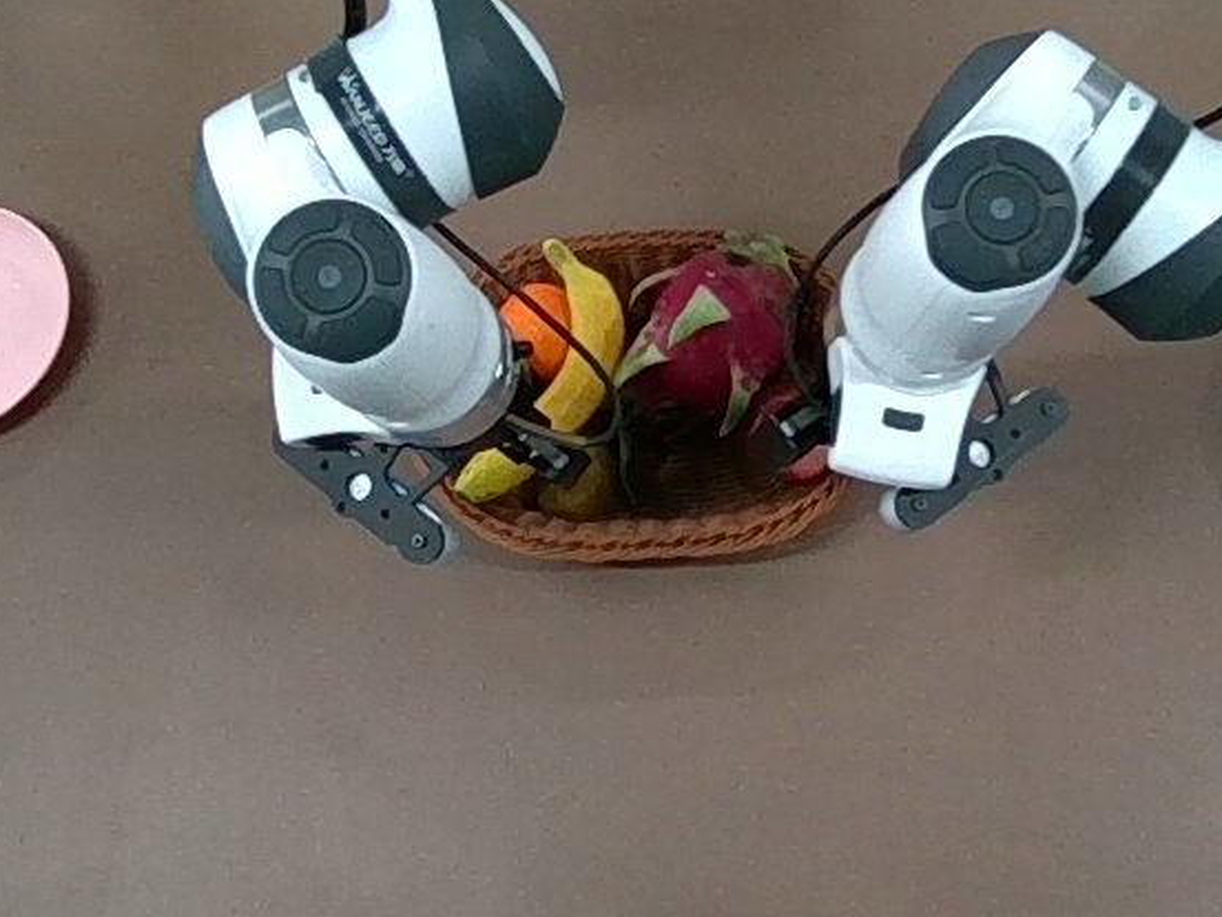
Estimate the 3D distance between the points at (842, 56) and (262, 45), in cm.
49.3
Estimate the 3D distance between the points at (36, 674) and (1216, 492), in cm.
87.6
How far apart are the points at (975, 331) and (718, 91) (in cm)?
61.2
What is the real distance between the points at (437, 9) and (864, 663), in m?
0.59
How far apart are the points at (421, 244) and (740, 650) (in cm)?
51.8
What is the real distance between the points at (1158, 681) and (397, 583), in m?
0.56
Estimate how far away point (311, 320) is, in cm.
61.6
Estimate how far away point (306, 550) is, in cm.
108.5
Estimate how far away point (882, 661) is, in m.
1.05
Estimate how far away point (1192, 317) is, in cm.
69.0
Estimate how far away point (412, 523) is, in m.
0.78
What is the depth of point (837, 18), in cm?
123.4
